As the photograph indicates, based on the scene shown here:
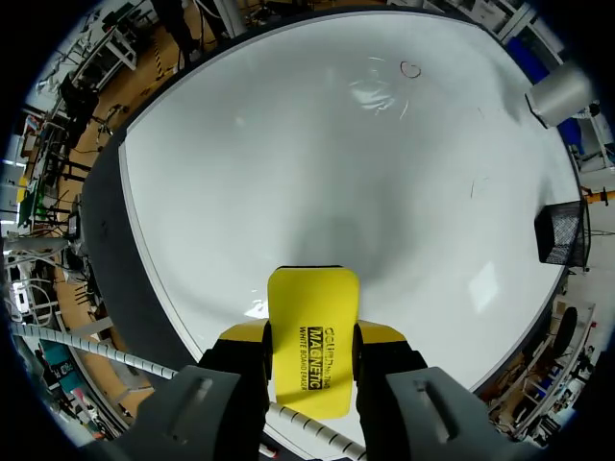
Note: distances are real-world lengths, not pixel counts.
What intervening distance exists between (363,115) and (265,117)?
93 mm

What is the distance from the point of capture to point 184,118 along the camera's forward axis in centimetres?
17.0

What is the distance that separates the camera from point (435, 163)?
160 mm

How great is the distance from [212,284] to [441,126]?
279 mm

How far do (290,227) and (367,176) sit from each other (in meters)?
0.08

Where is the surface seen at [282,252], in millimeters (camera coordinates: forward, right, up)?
(164, -25, -14)

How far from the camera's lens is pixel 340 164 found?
0.536 feet

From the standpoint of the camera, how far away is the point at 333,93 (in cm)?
16.4

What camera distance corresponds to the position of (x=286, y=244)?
16.4 centimetres

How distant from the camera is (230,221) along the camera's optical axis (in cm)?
16.6

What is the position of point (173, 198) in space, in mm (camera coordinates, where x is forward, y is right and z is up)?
(169, -142, 38)

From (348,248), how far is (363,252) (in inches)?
0.52

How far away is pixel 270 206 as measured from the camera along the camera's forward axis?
0.17m

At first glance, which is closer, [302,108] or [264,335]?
[264,335]

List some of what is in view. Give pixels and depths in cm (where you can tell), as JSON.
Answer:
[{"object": "ring", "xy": [410, 70]}, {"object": "eraser", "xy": [309, 331], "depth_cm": 9.3}]

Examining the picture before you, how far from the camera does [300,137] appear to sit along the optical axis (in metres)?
0.17

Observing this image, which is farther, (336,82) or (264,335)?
(336,82)
